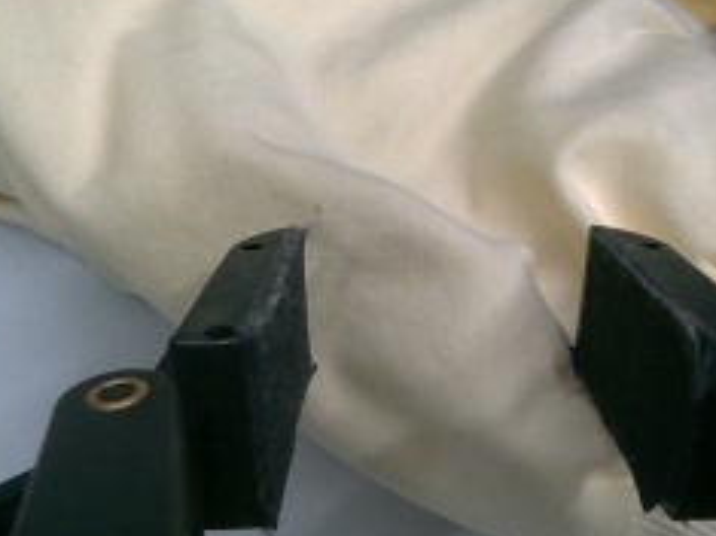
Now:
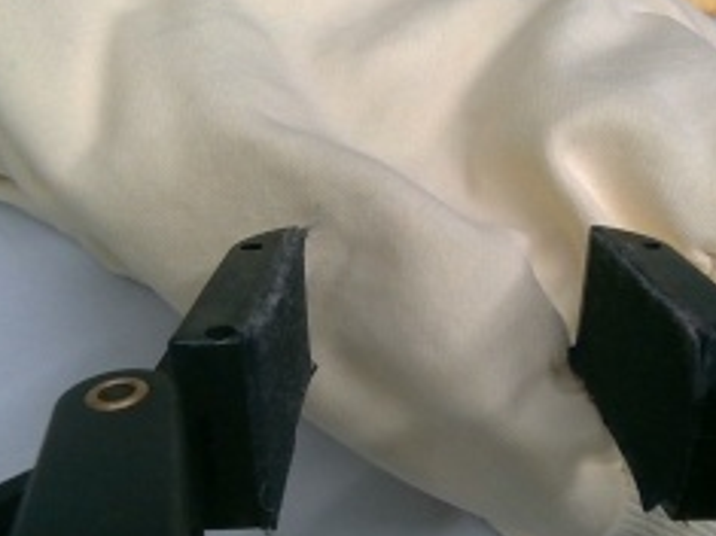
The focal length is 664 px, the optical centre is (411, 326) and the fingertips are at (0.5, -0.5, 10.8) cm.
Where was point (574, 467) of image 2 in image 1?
[580, 480]
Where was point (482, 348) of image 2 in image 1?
[484, 357]
